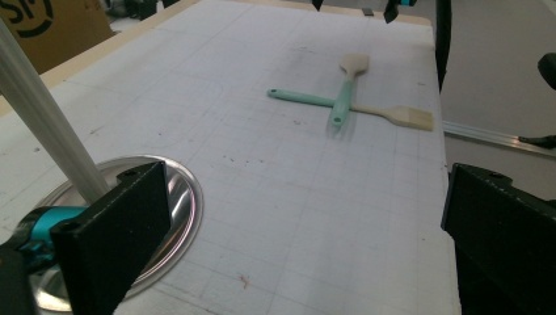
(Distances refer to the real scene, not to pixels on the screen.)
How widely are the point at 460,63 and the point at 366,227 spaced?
1.962 m

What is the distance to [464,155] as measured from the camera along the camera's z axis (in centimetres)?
118.5

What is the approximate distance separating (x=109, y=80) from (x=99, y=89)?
2.5 centimetres

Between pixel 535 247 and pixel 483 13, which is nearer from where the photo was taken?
pixel 535 247

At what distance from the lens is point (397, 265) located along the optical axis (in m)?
0.214

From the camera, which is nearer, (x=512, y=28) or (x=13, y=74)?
(x=13, y=74)

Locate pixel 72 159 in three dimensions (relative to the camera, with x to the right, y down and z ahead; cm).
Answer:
(-13.4, 0.1, 18.4)

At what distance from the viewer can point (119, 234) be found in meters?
0.069

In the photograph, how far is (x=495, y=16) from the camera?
235.4 cm

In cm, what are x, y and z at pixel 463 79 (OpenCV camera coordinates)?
(106.0, -44.5, 161.9)

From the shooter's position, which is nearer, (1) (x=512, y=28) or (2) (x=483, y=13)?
(1) (x=512, y=28)

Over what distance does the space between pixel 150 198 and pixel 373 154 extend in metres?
0.253

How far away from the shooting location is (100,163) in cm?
28.2

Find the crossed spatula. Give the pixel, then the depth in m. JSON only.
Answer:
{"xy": [348, 88], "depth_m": 0.370}

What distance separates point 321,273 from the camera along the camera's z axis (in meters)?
0.210

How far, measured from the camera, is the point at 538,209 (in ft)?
0.210

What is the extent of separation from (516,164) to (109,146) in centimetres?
142.1

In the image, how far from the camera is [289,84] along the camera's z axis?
0.394 m
